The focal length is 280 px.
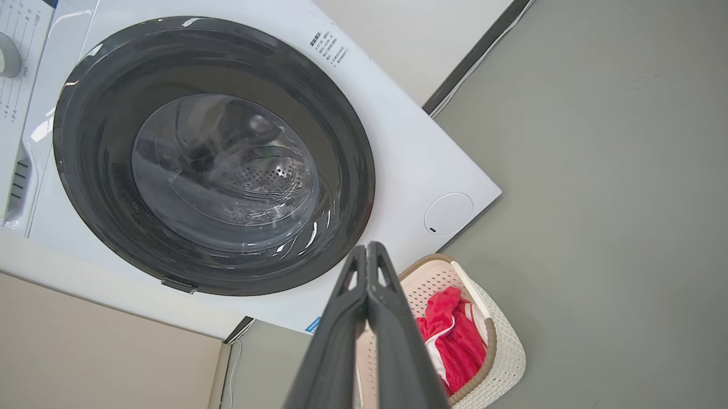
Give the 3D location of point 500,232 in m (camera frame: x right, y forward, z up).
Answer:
(0.292, 0.597, -0.059)

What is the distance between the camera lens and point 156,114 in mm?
418

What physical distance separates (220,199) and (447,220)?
18.28 inches

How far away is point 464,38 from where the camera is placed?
820mm

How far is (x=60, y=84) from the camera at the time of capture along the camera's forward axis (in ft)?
1.241

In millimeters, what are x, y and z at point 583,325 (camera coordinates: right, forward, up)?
(330, 412, -181)

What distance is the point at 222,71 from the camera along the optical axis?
38.1 centimetres

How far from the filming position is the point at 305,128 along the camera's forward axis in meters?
0.451

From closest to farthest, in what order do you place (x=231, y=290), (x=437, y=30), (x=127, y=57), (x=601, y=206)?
1. (x=127, y=57)
2. (x=601, y=206)
3. (x=231, y=290)
4. (x=437, y=30)

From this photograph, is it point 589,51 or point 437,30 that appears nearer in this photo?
point 589,51

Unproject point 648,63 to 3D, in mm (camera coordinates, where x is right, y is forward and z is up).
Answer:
(537, 503, 267)

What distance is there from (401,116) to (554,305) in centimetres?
39.9

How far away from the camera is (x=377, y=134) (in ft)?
1.534

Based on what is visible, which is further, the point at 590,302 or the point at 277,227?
the point at 277,227

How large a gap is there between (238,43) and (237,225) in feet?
1.143

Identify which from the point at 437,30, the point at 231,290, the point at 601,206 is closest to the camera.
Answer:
the point at 601,206

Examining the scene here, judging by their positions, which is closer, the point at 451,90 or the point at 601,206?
the point at 601,206

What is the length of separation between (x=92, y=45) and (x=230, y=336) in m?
1.387

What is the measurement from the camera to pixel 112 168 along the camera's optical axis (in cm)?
44.1

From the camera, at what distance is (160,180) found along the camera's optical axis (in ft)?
1.610

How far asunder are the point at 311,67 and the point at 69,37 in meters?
0.325

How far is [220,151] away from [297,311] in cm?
43.2

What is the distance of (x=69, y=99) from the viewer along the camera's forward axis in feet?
1.227
